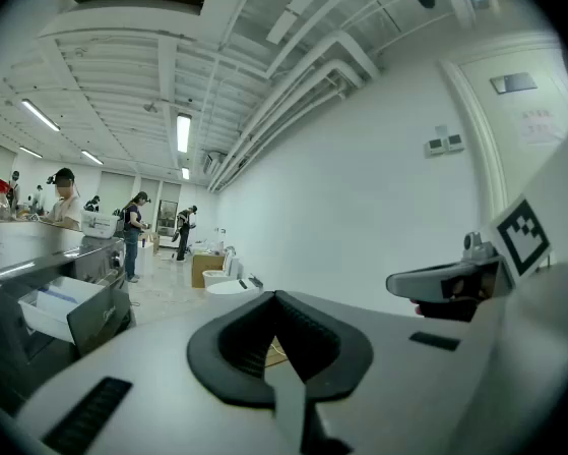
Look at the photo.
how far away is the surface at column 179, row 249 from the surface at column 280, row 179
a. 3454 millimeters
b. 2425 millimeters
a
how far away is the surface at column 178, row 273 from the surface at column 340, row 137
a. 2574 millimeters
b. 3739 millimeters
b
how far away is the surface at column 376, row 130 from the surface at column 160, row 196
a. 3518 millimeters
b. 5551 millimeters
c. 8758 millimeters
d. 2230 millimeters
b
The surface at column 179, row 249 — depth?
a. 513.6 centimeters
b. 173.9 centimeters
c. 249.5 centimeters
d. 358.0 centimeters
d
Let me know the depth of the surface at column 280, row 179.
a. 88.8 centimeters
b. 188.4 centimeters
b
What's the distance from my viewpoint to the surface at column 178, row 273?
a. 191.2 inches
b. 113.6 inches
b
